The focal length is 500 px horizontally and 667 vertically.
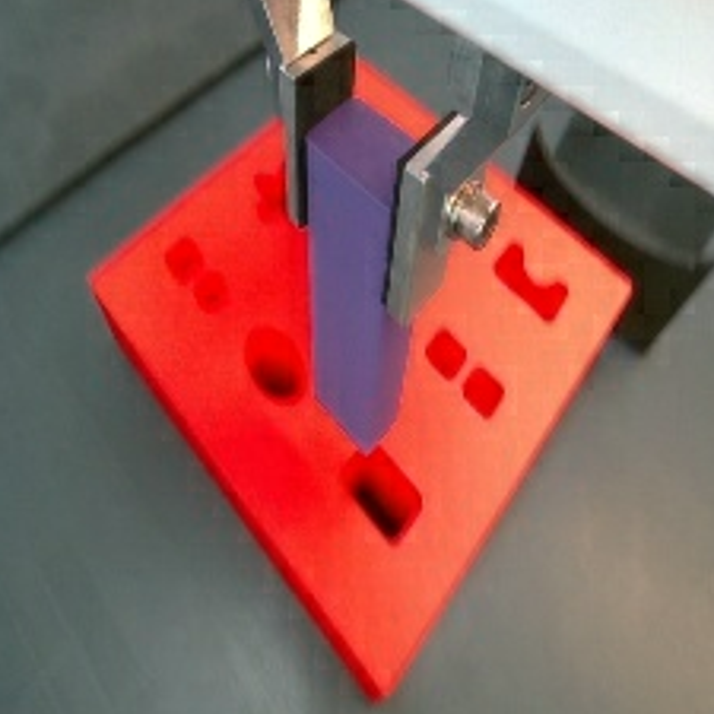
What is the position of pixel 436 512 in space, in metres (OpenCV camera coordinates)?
(0.038, 0.056, 0.240)

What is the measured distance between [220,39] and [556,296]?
0.322 meters

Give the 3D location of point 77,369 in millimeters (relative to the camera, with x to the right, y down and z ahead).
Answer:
(-180, 6, 310)

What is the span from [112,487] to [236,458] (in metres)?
0.094

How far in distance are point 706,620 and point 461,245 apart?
20.3 centimetres

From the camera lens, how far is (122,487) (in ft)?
0.929

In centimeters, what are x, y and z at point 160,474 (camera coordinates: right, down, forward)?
(-11.6, 5.2, 28.8)

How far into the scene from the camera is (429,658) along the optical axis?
0.857 ft

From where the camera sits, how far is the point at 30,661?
0.803 feet

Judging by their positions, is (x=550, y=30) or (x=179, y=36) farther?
(x=179, y=36)

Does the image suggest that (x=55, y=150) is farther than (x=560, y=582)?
Yes

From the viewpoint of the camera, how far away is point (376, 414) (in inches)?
7.57

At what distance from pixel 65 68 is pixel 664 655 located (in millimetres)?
477

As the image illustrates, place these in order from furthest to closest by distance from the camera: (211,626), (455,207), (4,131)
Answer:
(4,131) → (211,626) → (455,207)

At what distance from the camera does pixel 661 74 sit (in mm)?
63

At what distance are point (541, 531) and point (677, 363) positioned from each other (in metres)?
0.142

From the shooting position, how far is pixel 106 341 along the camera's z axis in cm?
32.0

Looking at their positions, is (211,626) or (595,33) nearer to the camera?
(595,33)

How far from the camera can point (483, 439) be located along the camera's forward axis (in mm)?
257

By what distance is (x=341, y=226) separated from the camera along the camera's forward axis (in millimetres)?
147

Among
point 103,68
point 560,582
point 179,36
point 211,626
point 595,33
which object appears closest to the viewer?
point 595,33

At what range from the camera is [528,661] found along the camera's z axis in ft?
0.866

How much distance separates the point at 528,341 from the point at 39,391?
0.977 ft
